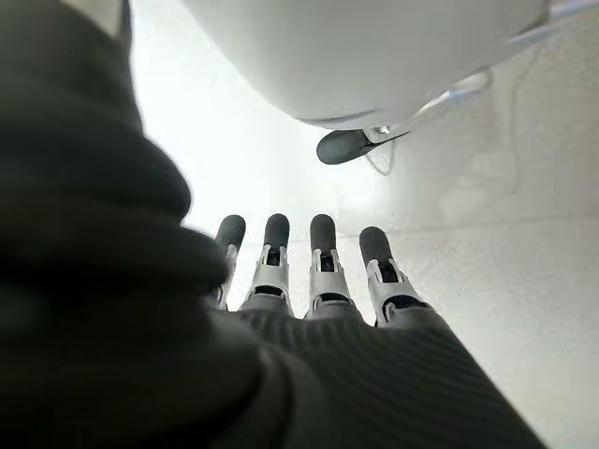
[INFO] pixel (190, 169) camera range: 52.0 cm
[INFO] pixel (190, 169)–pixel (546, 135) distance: 54.6 cm
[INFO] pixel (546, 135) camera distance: 36.9 cm
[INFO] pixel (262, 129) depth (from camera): 46.7 cm
